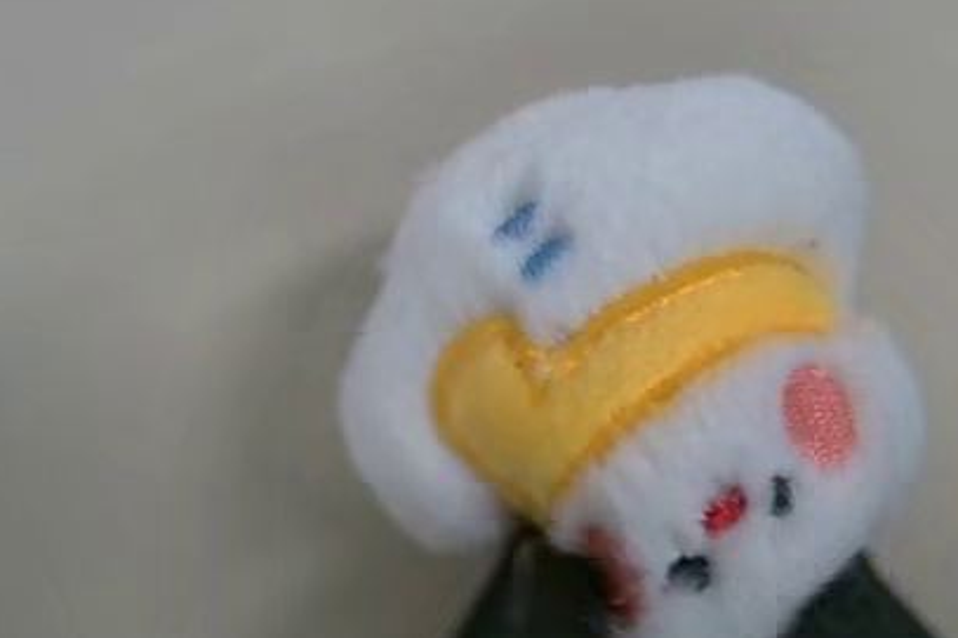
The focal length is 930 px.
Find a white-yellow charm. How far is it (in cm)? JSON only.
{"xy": [622, 330], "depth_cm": 7.7}
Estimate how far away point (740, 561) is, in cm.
7.2
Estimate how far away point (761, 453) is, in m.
0.07
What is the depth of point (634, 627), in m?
0.07
